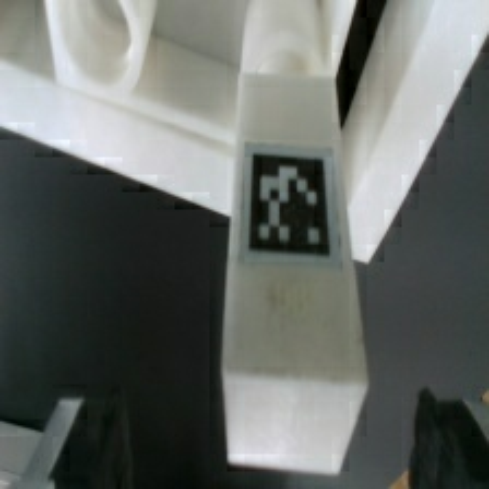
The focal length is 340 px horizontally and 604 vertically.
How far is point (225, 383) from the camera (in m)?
0.072
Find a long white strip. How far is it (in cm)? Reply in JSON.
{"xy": [424, 51], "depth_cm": 11.5}
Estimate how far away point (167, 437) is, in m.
0.338
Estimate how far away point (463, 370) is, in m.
0.255
